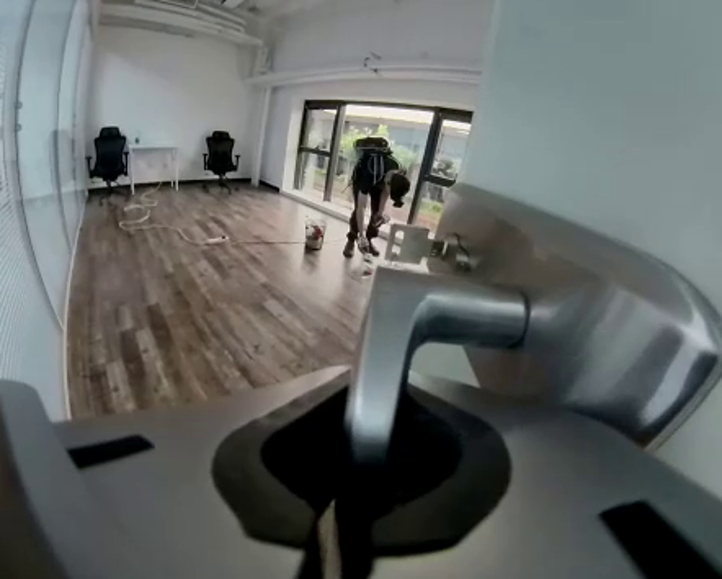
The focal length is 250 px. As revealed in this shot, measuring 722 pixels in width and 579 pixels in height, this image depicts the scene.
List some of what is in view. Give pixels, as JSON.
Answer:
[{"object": "lever handle", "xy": [438, 316]}]

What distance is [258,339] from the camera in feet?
4.699

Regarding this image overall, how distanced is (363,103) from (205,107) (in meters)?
3.045

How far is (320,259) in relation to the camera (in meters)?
2.458

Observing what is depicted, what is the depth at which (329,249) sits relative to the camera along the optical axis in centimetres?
270.5

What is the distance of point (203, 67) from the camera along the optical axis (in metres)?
2.931

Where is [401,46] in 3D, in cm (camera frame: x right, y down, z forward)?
(49.7, -294.1, 211.9)

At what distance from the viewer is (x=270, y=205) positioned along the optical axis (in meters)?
3.700

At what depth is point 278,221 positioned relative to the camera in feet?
10.262

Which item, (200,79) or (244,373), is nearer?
(244,373)

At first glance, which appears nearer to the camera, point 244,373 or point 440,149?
point 244,373

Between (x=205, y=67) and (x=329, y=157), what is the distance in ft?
9.961

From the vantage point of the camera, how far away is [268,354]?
4.480 ft

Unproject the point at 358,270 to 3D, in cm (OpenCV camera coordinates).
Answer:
(-2.5, -18.3, 242.3)

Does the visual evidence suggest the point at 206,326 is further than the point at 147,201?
No

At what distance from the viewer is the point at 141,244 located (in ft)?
6.397

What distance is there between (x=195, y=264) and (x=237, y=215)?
4.716 ft

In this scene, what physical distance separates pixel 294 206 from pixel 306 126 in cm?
169.8
